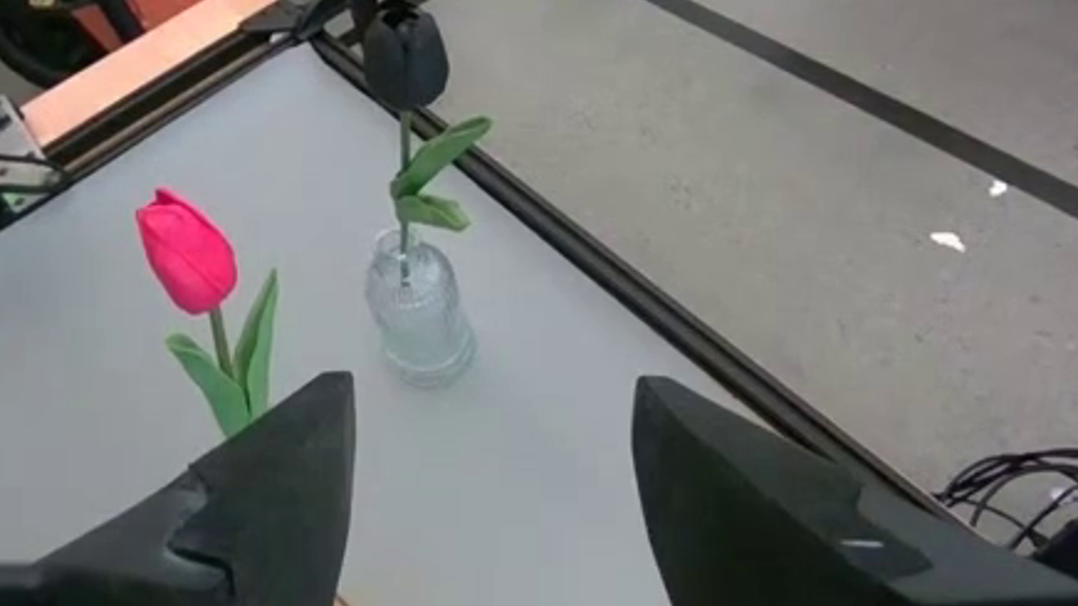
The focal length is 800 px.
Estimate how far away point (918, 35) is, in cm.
186.1
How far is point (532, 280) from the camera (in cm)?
60.2
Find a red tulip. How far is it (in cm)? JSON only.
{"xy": [186, 246], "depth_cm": 27.9}
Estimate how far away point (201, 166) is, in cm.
74.5
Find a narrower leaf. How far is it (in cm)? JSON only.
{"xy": [424, 209], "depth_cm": 40.1}
